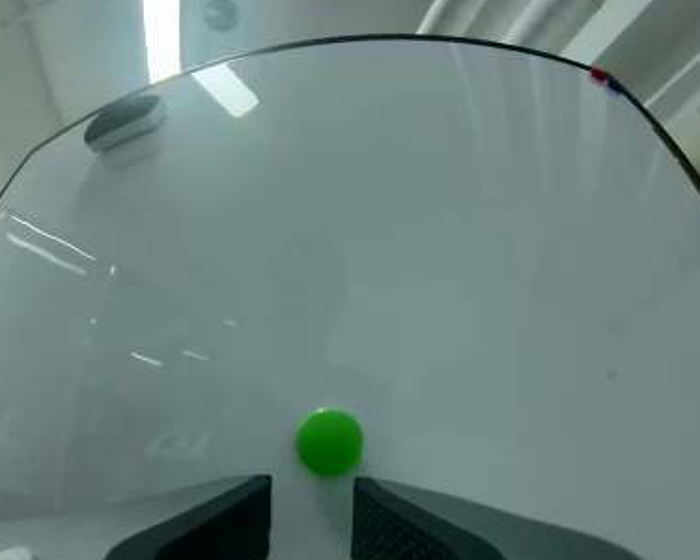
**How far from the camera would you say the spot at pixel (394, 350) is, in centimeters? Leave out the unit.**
13.6

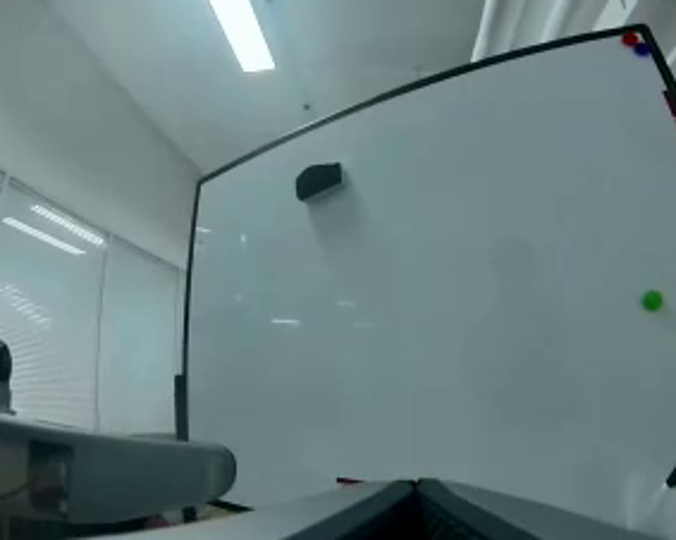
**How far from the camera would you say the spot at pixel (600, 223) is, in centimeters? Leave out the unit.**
46.3

